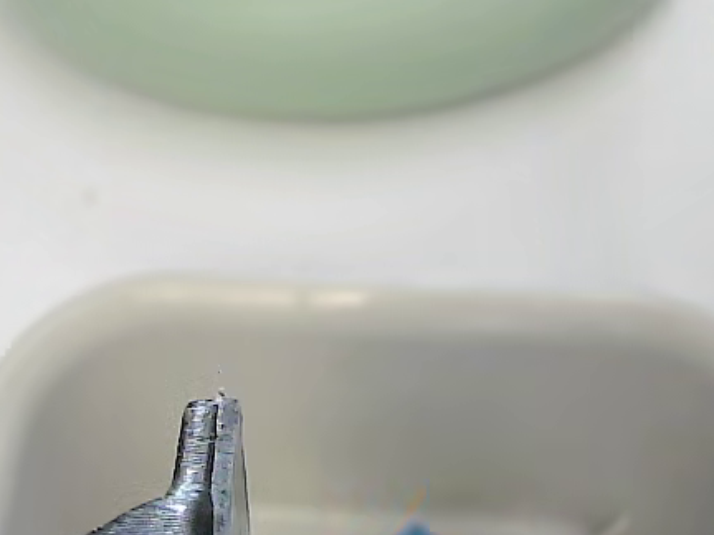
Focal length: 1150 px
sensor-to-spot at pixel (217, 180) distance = 36.3 cm
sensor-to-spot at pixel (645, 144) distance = 36.6 cm
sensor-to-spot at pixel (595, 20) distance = 37.3 cm
